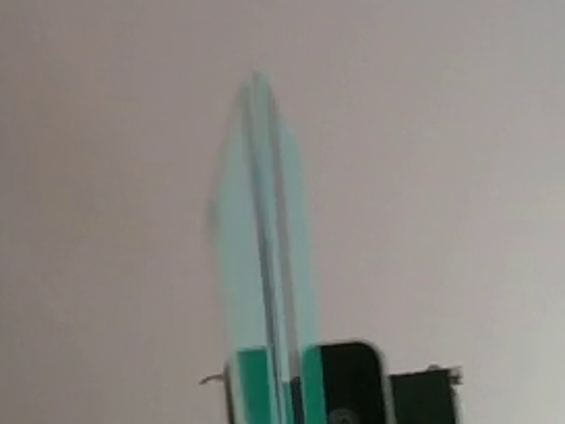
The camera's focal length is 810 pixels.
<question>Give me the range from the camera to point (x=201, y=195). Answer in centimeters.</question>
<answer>72 cm</answer>
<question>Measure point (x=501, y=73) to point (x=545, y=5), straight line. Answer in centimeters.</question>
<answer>7 cm</answer>
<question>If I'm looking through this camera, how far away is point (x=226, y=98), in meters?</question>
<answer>0.74 m</answer>
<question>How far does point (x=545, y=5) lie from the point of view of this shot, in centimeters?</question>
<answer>73 cm</answer>
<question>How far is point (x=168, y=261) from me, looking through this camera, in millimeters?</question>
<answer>717 mm</answer>
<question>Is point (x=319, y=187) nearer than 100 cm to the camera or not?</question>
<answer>yep</answer>
